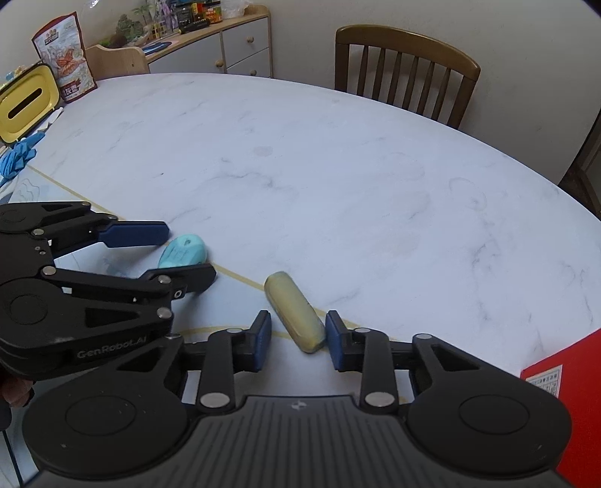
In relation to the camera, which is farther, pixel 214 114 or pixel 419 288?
pixel 214 114

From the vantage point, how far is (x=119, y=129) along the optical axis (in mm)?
317

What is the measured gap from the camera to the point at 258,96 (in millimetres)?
339

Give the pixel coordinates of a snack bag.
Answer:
(64, 60)

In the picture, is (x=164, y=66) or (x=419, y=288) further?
(x=164, y=66)

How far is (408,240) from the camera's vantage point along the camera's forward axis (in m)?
0.205

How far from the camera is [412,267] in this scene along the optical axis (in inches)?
7.52

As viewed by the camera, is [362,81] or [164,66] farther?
[362,81]

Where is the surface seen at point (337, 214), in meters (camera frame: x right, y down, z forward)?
(0.031, -0.029, 0.219)

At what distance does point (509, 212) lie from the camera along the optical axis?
0.737 ft

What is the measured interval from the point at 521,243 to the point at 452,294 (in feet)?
0.360

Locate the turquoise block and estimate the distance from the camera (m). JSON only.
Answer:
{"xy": [183, 255], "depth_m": 0.172}

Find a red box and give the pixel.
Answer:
(563, 394)

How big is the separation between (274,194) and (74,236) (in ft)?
0.518

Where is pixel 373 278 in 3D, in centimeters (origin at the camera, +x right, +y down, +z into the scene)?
(5.2, 1.9, 18.7)

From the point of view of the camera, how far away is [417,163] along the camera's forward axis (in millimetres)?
258

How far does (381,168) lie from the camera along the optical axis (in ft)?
0.824

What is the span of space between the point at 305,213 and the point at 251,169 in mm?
73

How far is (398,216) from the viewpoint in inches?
8.57

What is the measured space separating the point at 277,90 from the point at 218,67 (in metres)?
0.510

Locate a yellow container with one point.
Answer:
(26, 105)
